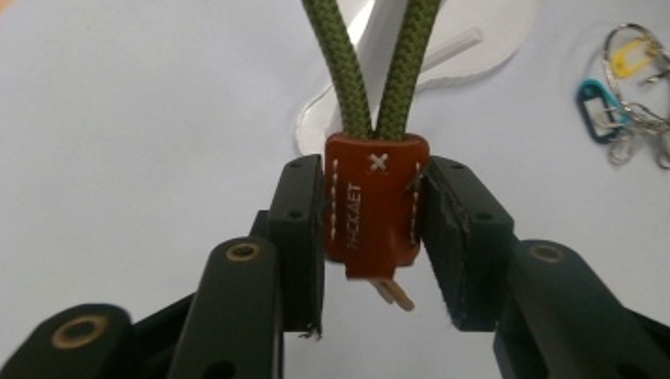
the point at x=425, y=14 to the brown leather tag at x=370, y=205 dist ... 1.7 inches
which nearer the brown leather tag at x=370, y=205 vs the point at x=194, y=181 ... the brown leather tag at x=370, y=205
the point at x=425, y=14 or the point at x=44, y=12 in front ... the point at x=425, y=14
